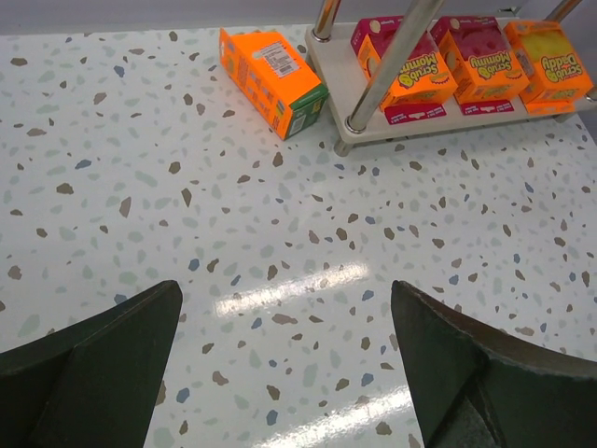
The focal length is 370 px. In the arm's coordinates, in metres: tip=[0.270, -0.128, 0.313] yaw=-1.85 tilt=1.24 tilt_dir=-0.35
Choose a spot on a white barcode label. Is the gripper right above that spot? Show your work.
White barcode label: at (281, 61)
Spot straight below the gripper: (242, 344)
Offset right in the image ≈ 0.024 m
Offset up in the image ≈ 0.356 m
Image right, in the arm's axes = (cos(yaw), sin(yaw)) = (cos(-1.85), sin(-1.85)) = (-0.276, -0.961)
Image up, in the arm's axes = (-sin(yaw), cos(yaw)) = (0.961, -0.276)
Move = offset right × image right + offset up × image up = 0.024 × (-0.276, -0.961) + 0.356 × (0.961, -0.276) = (0.335, -0.121) m
New position = tip + move = (0.270, -0.128) + (0.335, -0.121) = (0.605, -0.249) m
Length of the move = √(0.335² + (-0.121)²) = 0.356 m
Lined up (within 0.02 m)? 0.356 ≥ 0.02, so no
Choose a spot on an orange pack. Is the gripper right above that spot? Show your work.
Orange pack: at (259, 61)
Spot straight below the gripper: (242, 344)
Offset right in the image ≈ -0.004 m
Offset up in the image ≈ 0.351 m
Image right, in the arm's axes = (cos(yaw), sin(yaw)) = (cos(-1.85), sin(-1.85)) = (-0.276, -0.961)
Image up, in the arm's axes = (-sin(yaw), cos(yaw)) = (0.961, -0.276)
Move = offset right × image right + offset up × image up = -0.004 × (-0.276, -0.961) + 0.351 × (0.961, -0.276) = (0.338, -0.093) m
New position = tip + move = (0.270, -0.128) + (0.338, -0.093) = (0.608, -0.221) m
Length of the move = √(0.338² + (-0.093)²) = 0.351 m
Lined up (within 0.02 m)? 0.351 ≥ 0.02, so no
